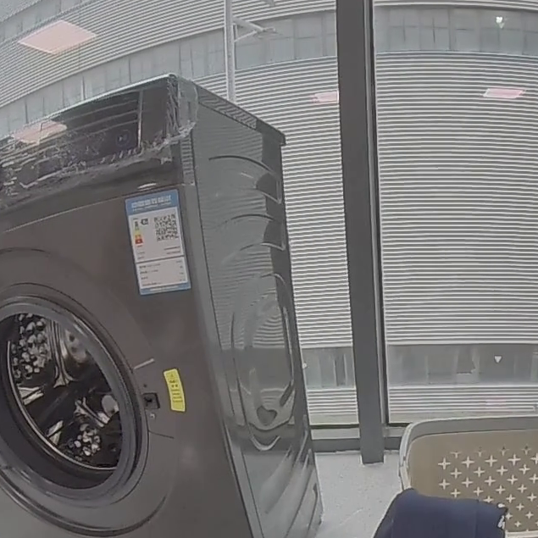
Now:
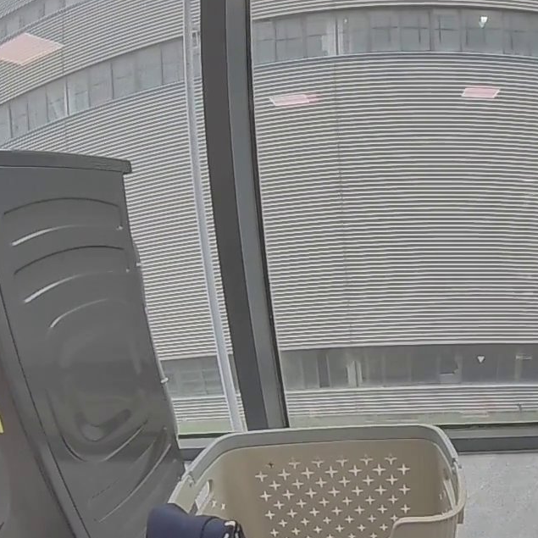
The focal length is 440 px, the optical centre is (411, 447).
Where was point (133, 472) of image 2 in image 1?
[284, 464]
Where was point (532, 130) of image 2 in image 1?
out of view
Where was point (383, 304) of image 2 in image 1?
[493, 300]
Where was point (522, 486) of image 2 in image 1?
out of view
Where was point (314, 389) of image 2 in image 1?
[417, 382]
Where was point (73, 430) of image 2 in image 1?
[250, 412]
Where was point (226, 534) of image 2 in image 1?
[500, 516]
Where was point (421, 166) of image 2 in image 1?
out of view
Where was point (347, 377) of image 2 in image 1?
[451, 371]
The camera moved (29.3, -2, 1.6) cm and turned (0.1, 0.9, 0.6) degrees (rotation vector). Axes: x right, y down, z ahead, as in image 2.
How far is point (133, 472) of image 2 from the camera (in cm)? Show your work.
Same point in image 1: (284, 464)
Lens distortion: too large to triangulate
Depth by eye ≈ 75.5 cm
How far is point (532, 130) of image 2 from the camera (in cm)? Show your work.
Same point in image 1: out of view, so can't triangulate
Depth by eye ≈ 98.7 cm
